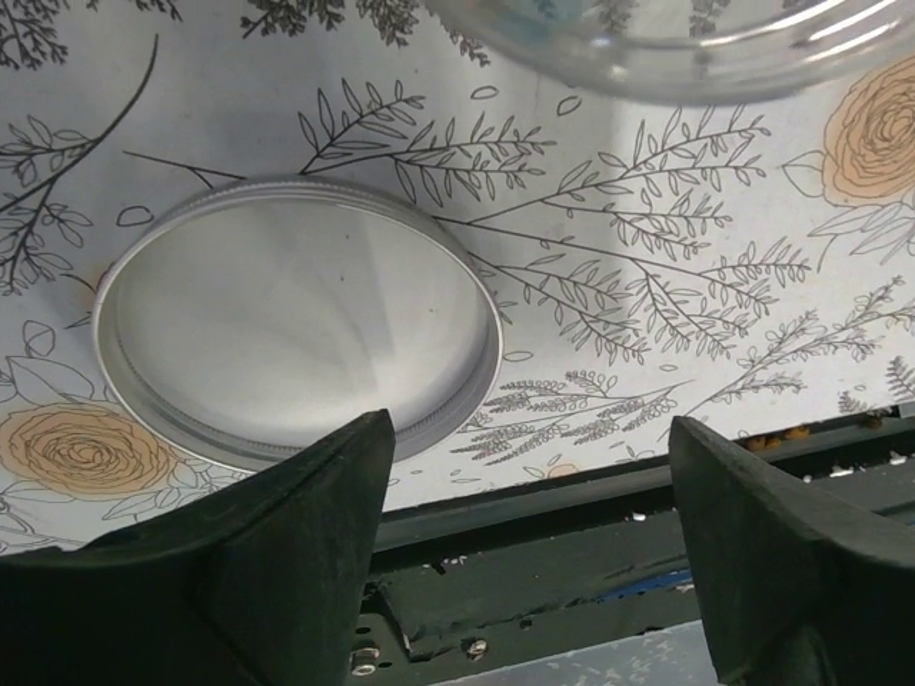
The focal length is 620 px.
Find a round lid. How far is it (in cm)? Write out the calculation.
Pixel: (295, 313)
Edge pixels: (98, 338), (492, 307)
Size in the image = √((492 − 98)² + (338 − 307)²) = 395 px
True size ≈ 8.7 cm
Depth = focal length × true size / size in the image = 620 × 8.7 / 395 = 13.7 cm
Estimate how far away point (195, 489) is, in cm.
17.7
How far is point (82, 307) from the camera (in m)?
0.129
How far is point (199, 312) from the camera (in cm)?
13.5
